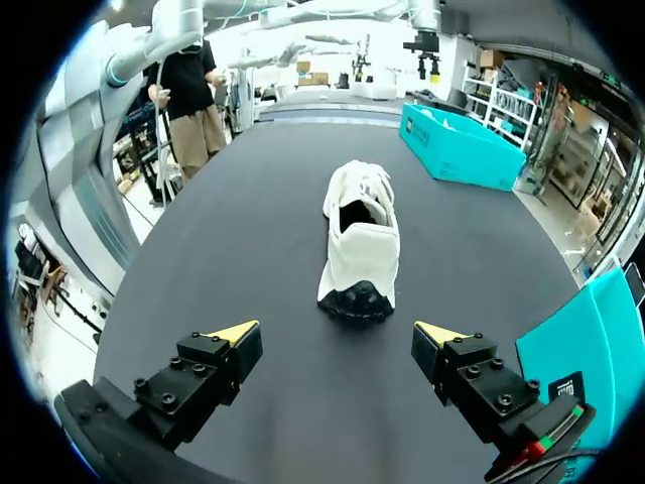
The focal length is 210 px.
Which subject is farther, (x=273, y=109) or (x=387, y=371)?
(x=273, y=109)

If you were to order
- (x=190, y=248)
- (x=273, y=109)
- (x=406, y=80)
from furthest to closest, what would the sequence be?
(x=406, y=80)
(x=273, y=109)
(x=190, y=248)

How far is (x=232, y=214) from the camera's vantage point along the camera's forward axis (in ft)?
1.190

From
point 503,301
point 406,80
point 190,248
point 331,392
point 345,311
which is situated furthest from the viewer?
point 406,80

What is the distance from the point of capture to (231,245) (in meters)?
0.310

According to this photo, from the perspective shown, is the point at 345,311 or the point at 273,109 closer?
the point at 345,311

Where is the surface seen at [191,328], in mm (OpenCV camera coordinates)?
(-188, 103, 211)

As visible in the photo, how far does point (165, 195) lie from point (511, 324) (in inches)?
92.89

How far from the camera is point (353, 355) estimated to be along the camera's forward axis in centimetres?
20.6

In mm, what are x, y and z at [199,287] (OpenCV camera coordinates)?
(-199, 57, 253)

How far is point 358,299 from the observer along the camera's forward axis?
18.7 centimetres

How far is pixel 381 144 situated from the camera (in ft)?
2.036

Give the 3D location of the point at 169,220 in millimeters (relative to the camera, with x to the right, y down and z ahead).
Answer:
(-369, -61, 355)

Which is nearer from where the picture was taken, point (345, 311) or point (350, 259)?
point (350, 259)

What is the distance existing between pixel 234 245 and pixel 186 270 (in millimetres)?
91

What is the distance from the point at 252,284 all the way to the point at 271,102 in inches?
115.55

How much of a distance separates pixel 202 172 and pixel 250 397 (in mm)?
586

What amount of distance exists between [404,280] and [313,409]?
0.640 feet

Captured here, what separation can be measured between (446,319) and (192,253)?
0.393 m

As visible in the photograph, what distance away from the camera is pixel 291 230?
335 mm

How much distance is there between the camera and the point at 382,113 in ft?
3.651

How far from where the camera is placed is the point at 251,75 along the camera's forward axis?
1460 millimetres

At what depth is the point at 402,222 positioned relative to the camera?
13.96 inches
